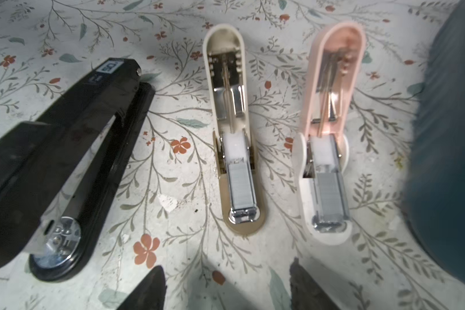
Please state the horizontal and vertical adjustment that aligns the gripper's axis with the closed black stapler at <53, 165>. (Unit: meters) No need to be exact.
Go 0.09 meters left and 0.04 meters up.
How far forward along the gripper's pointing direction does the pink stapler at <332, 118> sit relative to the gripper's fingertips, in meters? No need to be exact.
Estimated 0.06 meters.
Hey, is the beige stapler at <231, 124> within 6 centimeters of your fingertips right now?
No
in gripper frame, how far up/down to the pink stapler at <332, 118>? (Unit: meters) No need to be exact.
You'd move 0.06 meters up.
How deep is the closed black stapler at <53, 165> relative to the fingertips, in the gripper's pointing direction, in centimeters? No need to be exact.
Roughly 3 centimeters ahead of the tips.
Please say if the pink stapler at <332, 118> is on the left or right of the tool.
Right, as far as I can tell.
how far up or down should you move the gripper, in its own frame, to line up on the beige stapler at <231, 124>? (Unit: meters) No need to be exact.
The gripper should go 0.05 meters up.
